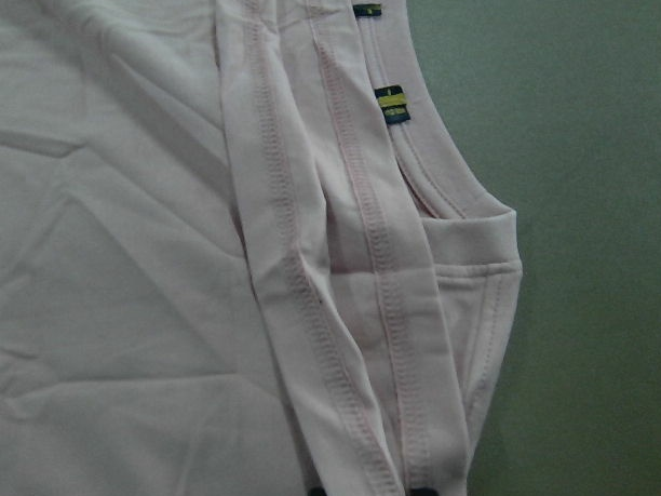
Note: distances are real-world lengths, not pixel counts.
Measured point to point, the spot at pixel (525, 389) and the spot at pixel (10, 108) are 0.222 m apart.
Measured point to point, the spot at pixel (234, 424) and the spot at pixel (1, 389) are 0.078 m apart.
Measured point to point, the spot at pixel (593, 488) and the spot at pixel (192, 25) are 0.231 m apart.
